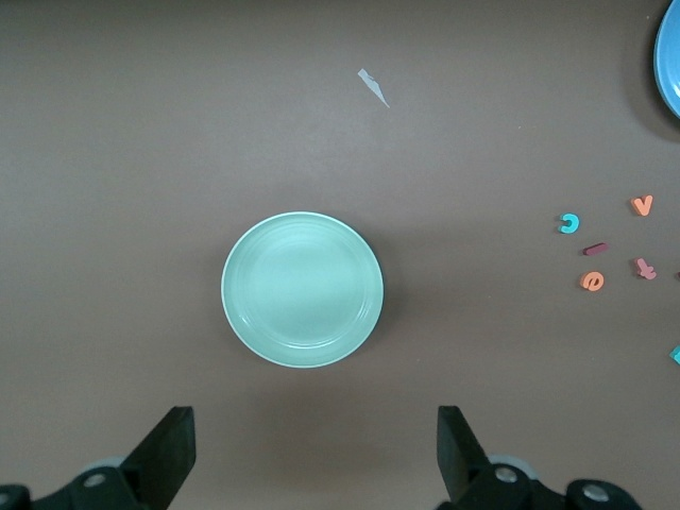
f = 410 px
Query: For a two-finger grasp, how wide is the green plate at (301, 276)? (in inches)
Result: 7.8
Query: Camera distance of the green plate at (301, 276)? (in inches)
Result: 20.5
